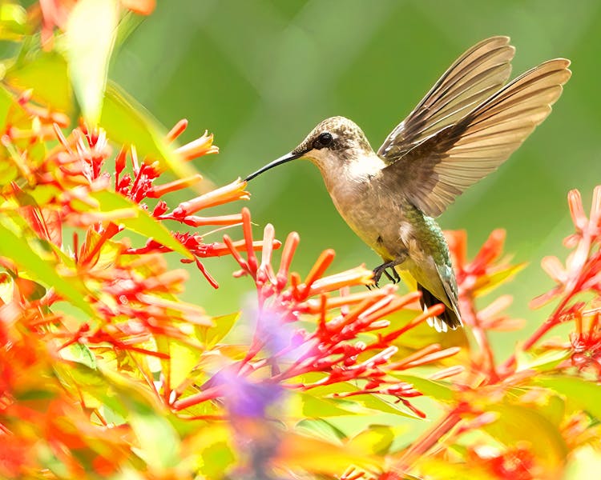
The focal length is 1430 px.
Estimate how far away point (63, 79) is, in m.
0.156
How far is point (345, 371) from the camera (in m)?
0.183
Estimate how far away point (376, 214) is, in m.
0.270
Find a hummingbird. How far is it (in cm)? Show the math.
Location: (430, 163)
Edge pixels: (363, 240), (550, 60)
Apparent span = √((550 - 363)² + (240 - 60)²) = 260 px
Physical span ≈ 4.9 cm
Distance from the camera = focal length · physical span / apparent span = 1430 · 4.9 / 260 = 27.0 cm
